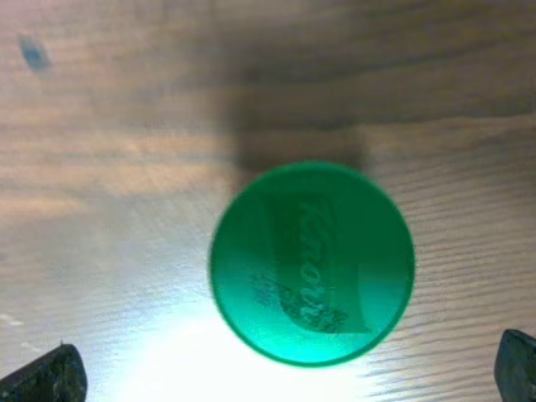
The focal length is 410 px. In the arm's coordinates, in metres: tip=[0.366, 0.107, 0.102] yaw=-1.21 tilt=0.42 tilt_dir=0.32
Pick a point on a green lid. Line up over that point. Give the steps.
Green lid: pixel (314, 247)
Spot straight below the gripper: (278, 339)
Error right in the picture ≈ 0.012 m
Error up in the picture ≈ 0.028 m
Picture right, in the arm's axes = (cos(yaw), sin(yaw)) = (cos(-1.21), sin(-1.21)) = (0.353, -0.936)
Picture up, in the arm's axes = (-sin(yaw), cos(yaw)) = (0.936, 0.353)
Move = error right · picture right + error up · picture up = 0.012 · (0.353, -0.936) + 0.028 · (0.936, 0.353) = (0.030, -0.001) m
Goal = tip + move = (0.366, 0.107) + (0.030, -0.001) = (0.396, 0.106) m
Length of the move = √(0.030² + (-0.001)²) = 0.030 m
Lined up already (within 0.02 m)? 0.030 ≥ 0.02, so no
